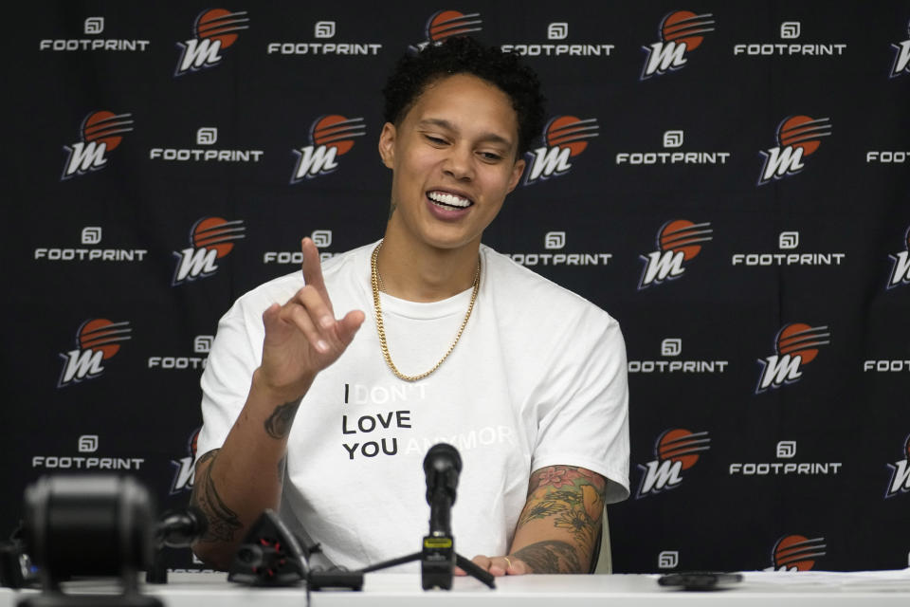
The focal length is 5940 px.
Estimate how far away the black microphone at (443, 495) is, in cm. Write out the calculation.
Opposite edges: (443, 442), (443, 535)
True size across the line of sight: about 10.7 cm
Apparent size = 535 - 442 = 93 px
Distance from the camera = focal length * true size / apparent size = 5940 * 10.7 / 93 = 683.4 cm
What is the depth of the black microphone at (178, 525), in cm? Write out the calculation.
Opposite edges: (156, 527), (207, 527)
True size across the line of sight: about 5.9 cm
Apparent size = 207 - 156 = 51 px
Distance from the camera = focal length * true size / apparent size = 5940 * 5.9 / 51 = 687.2 cm
